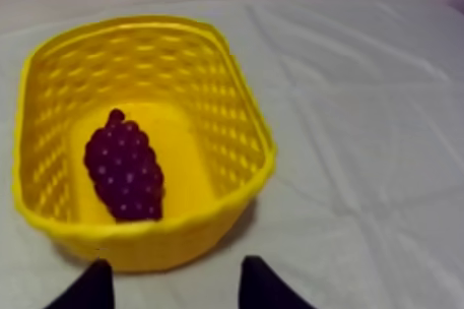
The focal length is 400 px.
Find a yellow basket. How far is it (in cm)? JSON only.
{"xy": [148, 66], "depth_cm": 39.0}
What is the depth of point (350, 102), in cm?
43.9
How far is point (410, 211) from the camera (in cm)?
36.1
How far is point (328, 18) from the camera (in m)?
0.532
